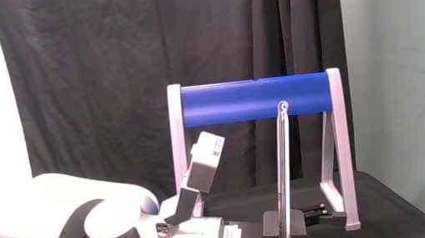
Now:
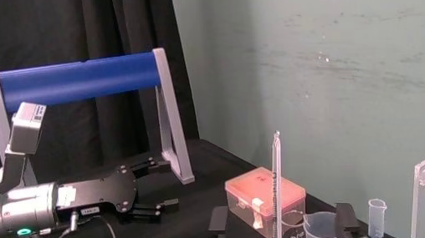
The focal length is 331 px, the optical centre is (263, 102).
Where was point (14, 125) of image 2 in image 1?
[193, 160]
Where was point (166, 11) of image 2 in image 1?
[334, 25]
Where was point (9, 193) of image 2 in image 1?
[180, 225]
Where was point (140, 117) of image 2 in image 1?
[294, 135]
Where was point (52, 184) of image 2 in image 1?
[219, 220]
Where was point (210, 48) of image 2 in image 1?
[374, 66]
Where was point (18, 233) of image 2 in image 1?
out of view
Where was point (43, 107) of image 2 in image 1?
[221, 139]
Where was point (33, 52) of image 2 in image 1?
[207, 64]
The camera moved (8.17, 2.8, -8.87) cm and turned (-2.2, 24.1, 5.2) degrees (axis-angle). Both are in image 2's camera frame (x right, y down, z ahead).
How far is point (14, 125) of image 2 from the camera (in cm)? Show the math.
In image 1: (193, 160)
Lens distortion: small
With the camera's turn undone = (193, 160) rotated by (2.2, -24.1, -5.2) degrees = (30, 172)
Parallax in y = 172 − 125 = 47 px
Pixels from centre = 172 − 102 = 70 px
Depth = (focal length × move down − pixels from centre × move ahead) ÷ parallax = (331 × 2.8 − 70 × (-8.87)) ÷ 47 = (926.8 − (-620.9)) ÷ 47 = 1547.7 ÷ 47 = 32.9 cm
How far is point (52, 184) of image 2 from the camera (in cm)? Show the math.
In image 1: (219, 220)
Lens distortion: small
With the camera's turn undone = (219, 220) rotated by (2.2, -24.1, -5.2) degrees = (74, 234)
Parallax in y = 234 − 184 = 50 px
Pixels from centre = 234 − 102 = 132 px
Depth = (focal length × move down − pixels from centre × move ahead) ÷ parallax = (331 × 2.8 − 132 × (-8.87)) ÷ 50 = (926.8 − (-1170.84)) ÷ 50 = 2097.64 ÷ 50 = 42.0 cm
